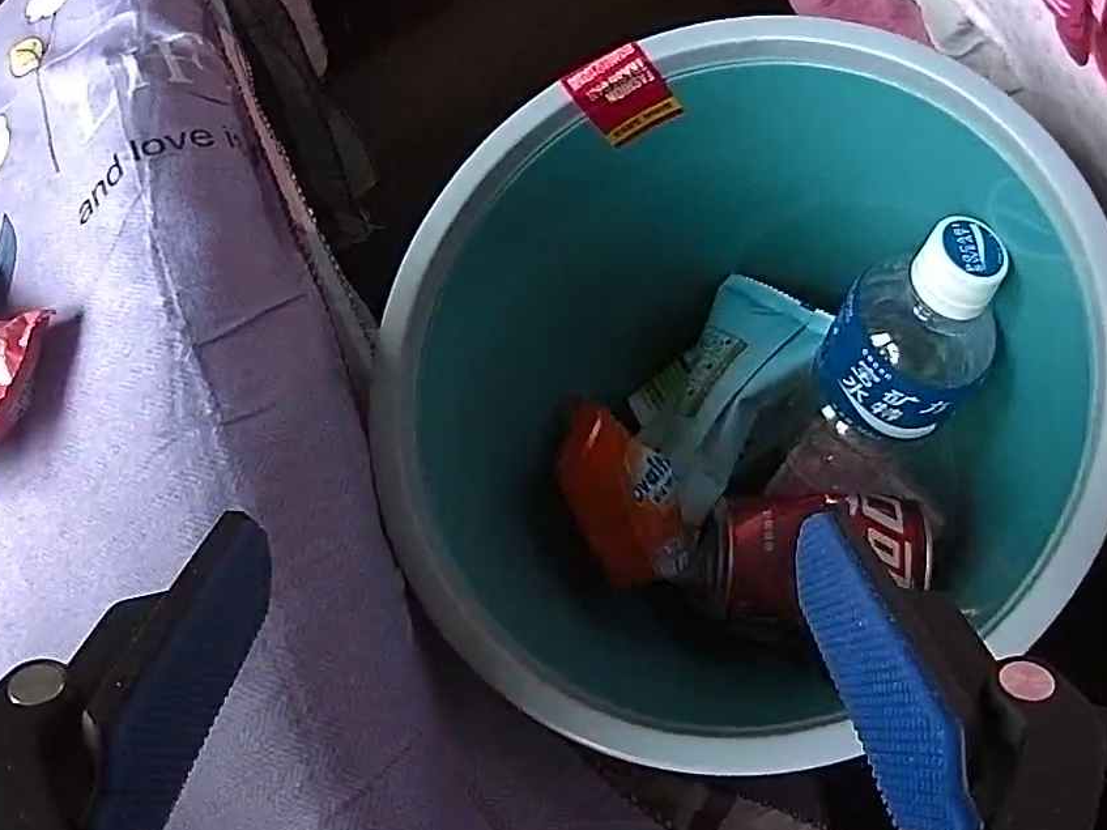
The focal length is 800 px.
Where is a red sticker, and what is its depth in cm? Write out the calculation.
Pixel: (621, 92)
Edge pixels: (585, 118), (662, 73)
Size in pixels = sqrt((662 - 585)**2 + (118 - 73)**2) = 89 px
Actual size ~ 3.2 cm
Depth = focal length * actual size / size in pixels = 800 * 3.2 / 89 = 28.8 cm
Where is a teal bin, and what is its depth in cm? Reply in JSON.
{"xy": [1046, 203], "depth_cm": 20.3}
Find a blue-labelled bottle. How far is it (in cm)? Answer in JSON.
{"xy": [908, 360], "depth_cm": 26.7}
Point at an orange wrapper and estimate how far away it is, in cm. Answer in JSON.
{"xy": [614, 503], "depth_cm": 32.1}
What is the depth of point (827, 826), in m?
0.238
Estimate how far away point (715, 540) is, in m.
0.319
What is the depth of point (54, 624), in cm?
20.9
